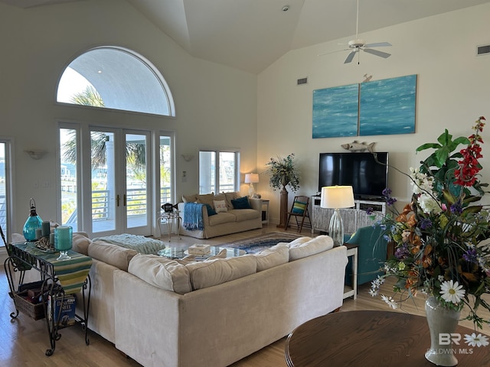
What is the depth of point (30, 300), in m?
3.32
